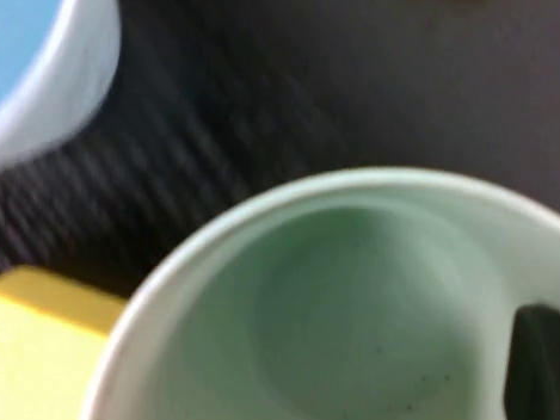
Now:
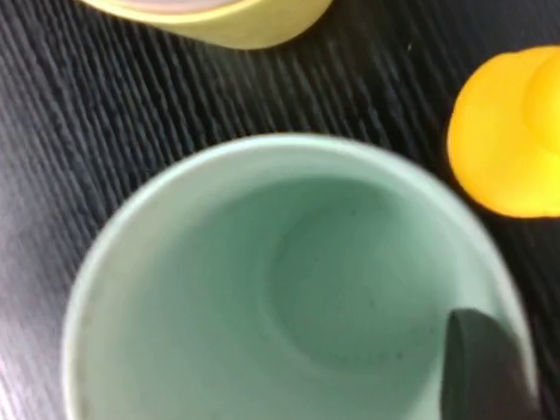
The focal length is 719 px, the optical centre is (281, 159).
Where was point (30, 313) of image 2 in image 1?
out of view
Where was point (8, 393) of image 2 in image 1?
out of view
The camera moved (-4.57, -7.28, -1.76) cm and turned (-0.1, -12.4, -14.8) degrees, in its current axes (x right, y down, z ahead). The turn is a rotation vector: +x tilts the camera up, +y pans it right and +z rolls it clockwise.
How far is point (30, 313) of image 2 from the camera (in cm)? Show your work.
Match in image 1: out of view, so can't triangulate
Estimated depth ≈ 25.1 cm
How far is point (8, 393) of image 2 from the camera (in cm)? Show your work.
Match in image 1: out of view, so can't triangulate
Estimated depth ≈ 25.0 cm
